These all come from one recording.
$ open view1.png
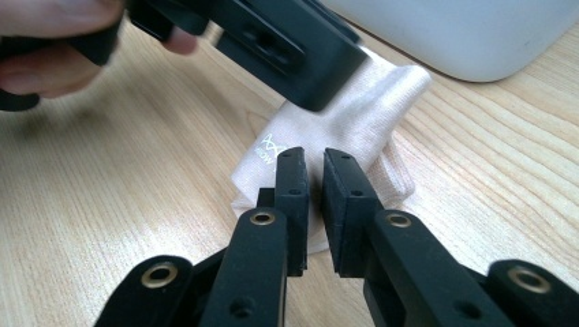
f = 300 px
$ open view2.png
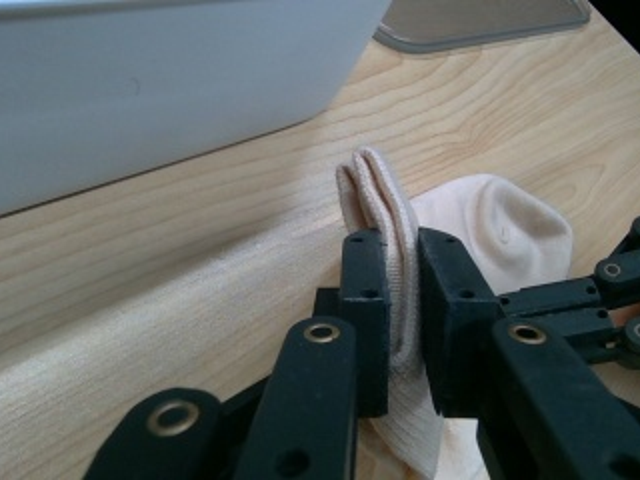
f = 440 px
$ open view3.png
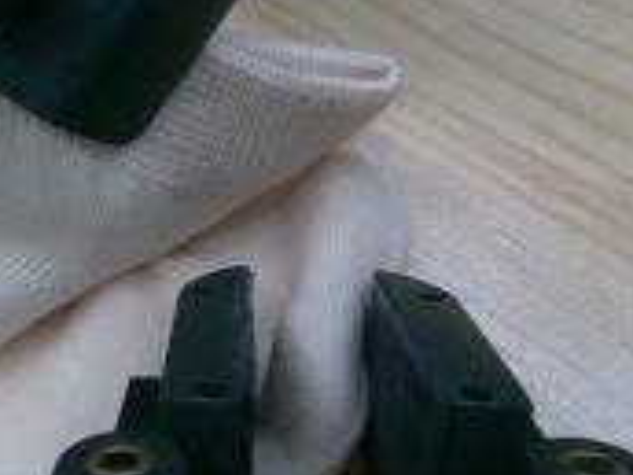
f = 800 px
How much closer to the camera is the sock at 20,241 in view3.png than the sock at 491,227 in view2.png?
110 mm
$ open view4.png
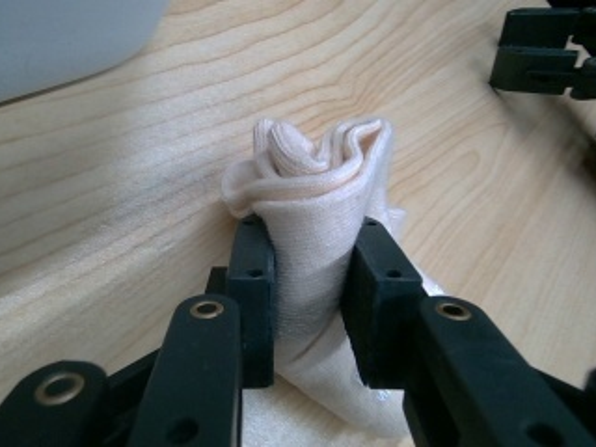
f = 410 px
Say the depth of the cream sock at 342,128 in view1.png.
approx. 98 mm
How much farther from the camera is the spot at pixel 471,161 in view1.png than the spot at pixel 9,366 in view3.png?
39 mm
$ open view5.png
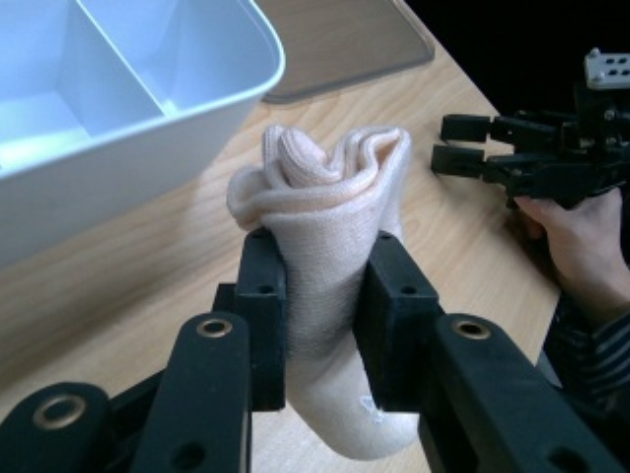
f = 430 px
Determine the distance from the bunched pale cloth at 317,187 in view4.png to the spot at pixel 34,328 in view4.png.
approx. 70 mm
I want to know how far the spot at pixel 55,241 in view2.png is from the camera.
approx. 143 mm
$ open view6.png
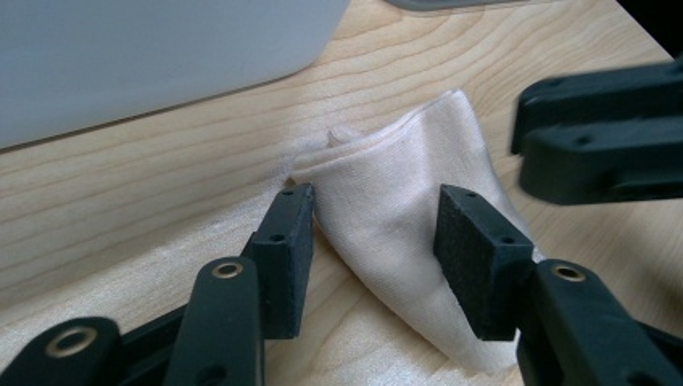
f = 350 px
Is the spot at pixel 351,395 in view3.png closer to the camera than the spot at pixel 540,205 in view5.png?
yep
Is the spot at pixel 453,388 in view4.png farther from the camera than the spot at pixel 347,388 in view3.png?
nope
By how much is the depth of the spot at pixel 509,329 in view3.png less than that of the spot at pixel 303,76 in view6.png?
32 mm
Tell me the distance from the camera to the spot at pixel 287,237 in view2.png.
approx. 173 mm
